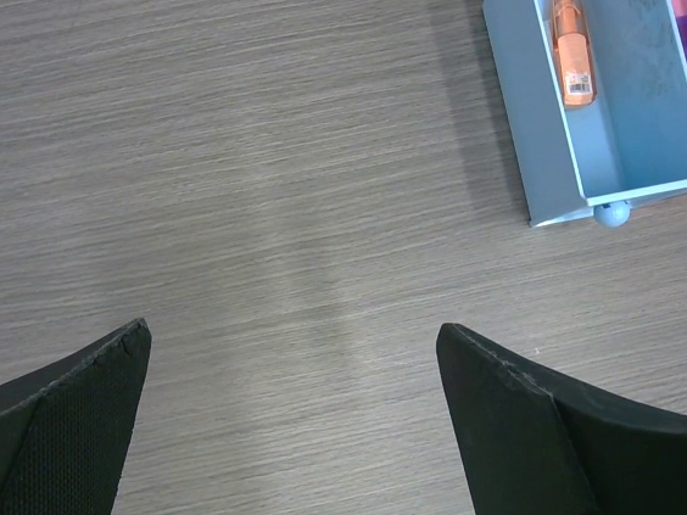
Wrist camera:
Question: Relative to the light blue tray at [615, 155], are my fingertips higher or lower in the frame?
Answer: lower

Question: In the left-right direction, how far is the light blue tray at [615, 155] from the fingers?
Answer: right 8.5 in

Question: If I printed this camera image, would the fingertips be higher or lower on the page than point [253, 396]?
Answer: higher

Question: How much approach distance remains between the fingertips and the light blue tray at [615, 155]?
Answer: 7.4 in

